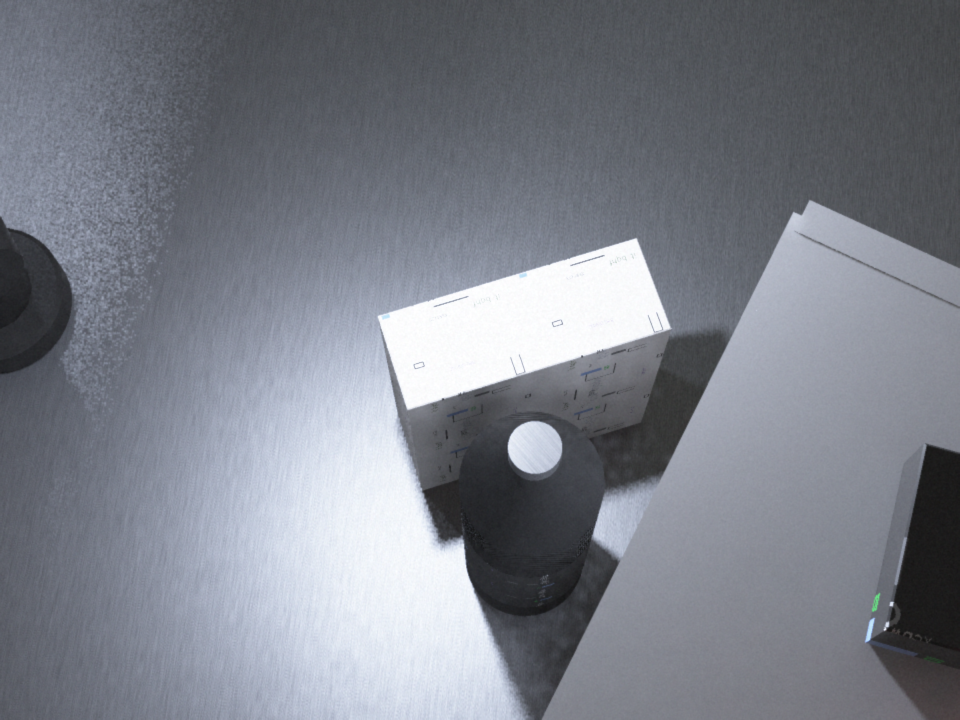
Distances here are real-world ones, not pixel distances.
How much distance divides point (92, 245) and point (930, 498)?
0.858 m

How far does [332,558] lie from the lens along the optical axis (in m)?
1.161

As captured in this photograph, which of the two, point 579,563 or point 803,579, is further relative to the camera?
point 579,563

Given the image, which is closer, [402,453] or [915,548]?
[915,548]

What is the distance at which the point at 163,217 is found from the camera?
1.249m

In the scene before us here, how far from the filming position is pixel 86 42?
1.300 metres

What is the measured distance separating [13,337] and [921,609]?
2.739 feet

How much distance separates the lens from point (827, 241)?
59.3 cm

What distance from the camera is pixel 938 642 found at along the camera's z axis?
51.6 centimetres

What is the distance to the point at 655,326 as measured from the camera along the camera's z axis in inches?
38.96

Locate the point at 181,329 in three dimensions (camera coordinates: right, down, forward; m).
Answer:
(-0.233, -0.024, 1.219)

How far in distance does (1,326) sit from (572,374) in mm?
454

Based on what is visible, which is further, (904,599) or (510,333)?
(510,333)

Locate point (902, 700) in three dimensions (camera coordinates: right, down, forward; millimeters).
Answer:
(146, 118, 540)

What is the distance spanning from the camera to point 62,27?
130.5 cm

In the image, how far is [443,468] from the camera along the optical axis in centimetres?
113.5

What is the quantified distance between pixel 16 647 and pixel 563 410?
1.434 feet
